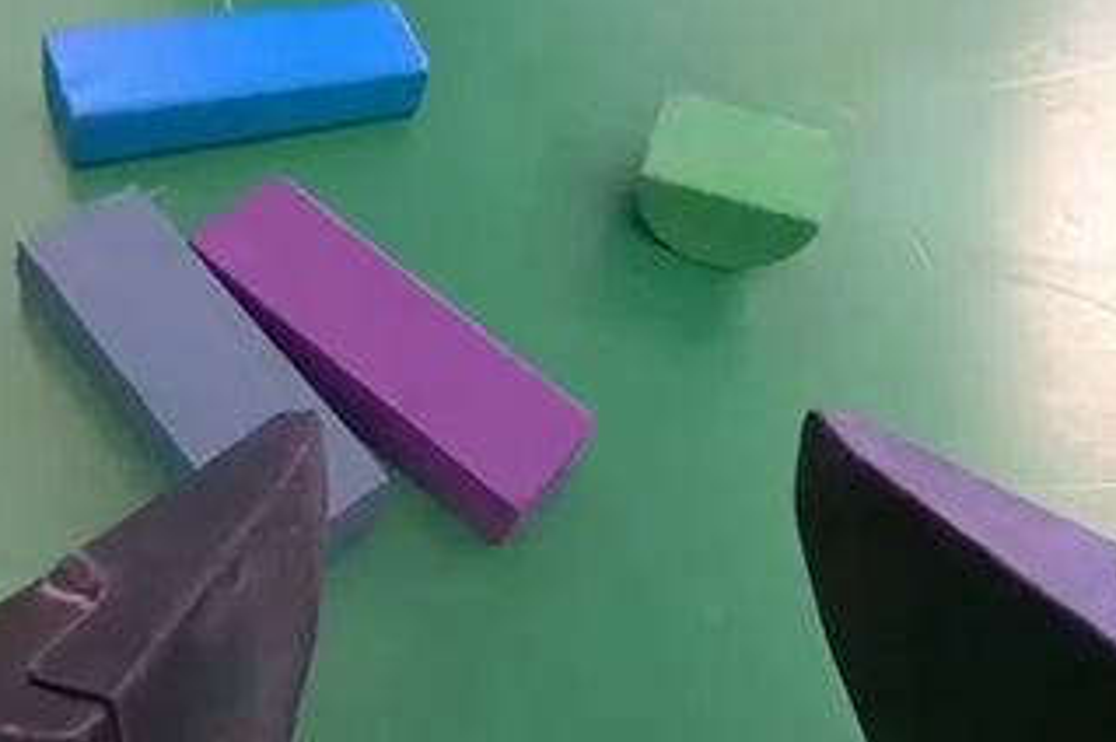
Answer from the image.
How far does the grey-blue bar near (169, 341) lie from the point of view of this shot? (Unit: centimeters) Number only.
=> 18.7
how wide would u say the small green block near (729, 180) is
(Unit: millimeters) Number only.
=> 39
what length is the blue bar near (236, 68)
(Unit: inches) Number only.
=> 3.0
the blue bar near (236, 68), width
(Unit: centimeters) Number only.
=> 2.8
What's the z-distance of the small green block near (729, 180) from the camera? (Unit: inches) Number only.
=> 9.3
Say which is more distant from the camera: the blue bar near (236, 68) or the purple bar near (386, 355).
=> blue bar
